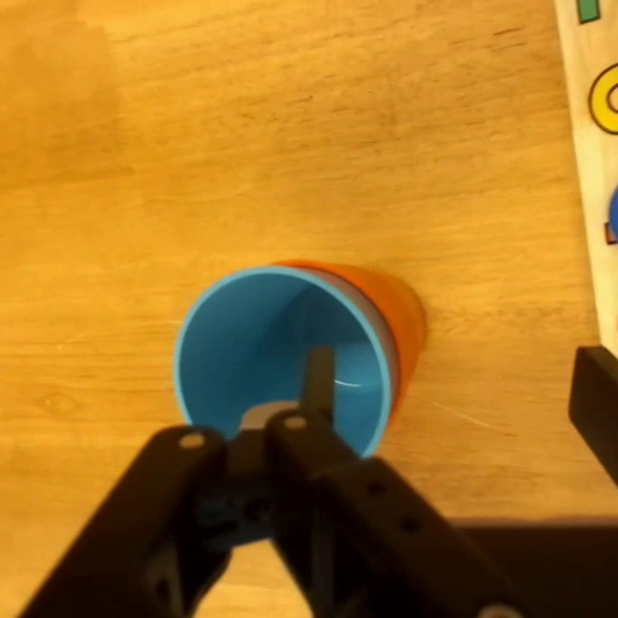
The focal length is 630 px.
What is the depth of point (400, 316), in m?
0.254
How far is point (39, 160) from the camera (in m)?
0.356
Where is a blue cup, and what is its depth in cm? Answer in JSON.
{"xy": [276, 310], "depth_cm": 28.8}
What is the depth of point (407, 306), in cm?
27.0
